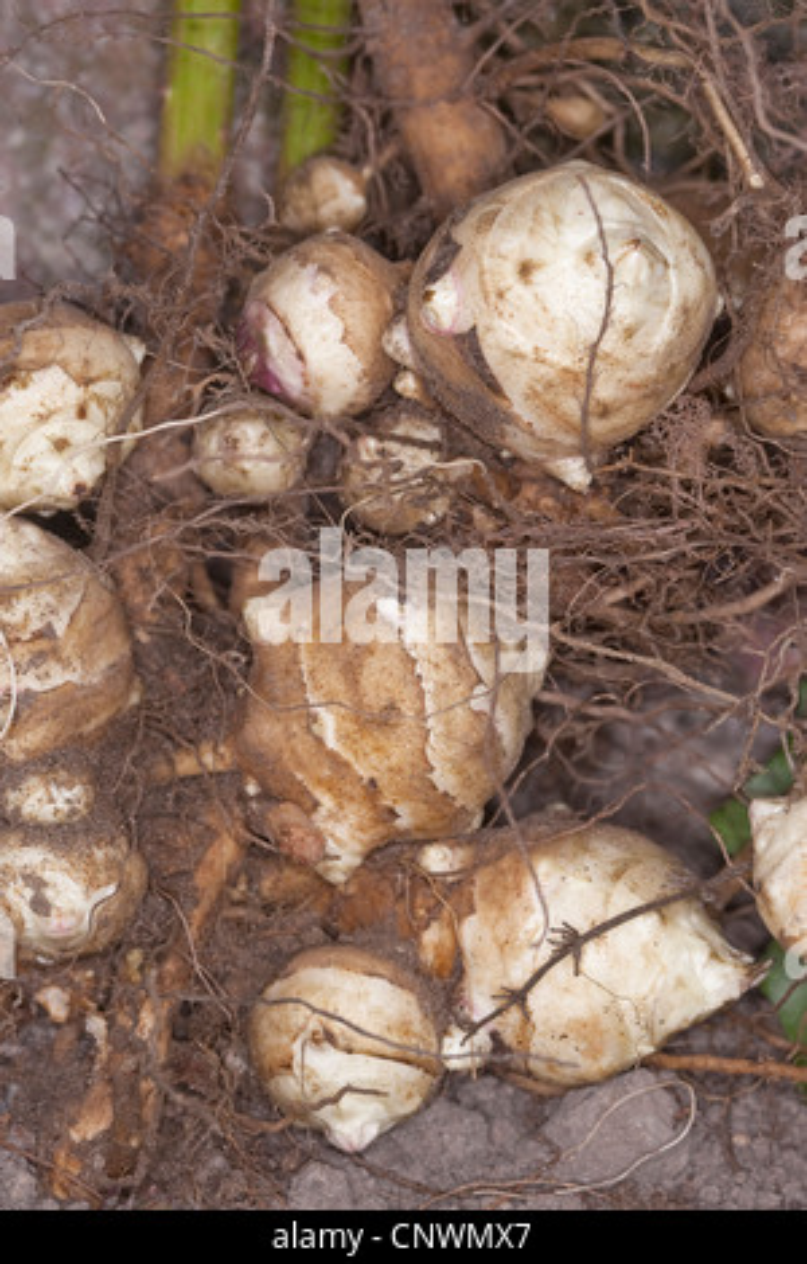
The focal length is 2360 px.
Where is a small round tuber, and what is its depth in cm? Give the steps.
Location: (560, 313)
Edge pixels: (445, 407), (684, 219)
Apparent size = √((684 − 445)² + (407 − 219)²) = 304 px
True size ≈ 5.4 cm
Distance from the camera = focal length × true size / apparent size = 2360 × 5.4 / 304 = 41.9 cm
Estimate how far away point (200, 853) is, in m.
0.46
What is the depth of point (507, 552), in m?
0.45
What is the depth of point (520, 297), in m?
0.41
